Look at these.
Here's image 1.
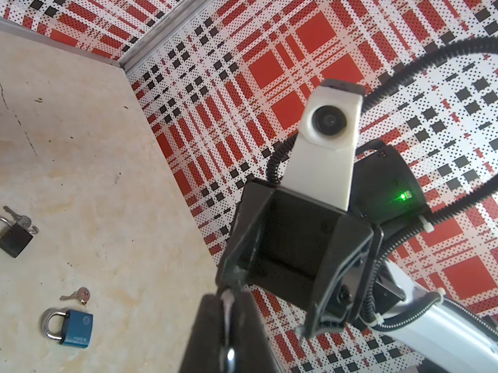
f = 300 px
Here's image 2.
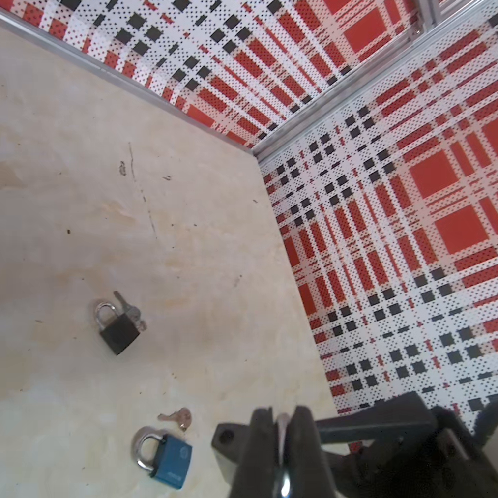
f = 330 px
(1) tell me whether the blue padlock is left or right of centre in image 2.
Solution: left
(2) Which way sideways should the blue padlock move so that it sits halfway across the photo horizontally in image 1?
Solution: right
